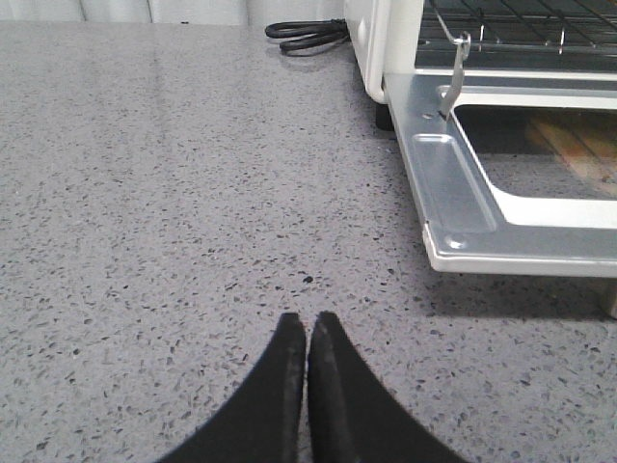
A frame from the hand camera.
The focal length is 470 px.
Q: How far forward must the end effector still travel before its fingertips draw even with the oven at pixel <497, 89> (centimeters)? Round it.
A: approximately 18 cm
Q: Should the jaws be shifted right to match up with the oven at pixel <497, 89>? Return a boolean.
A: true
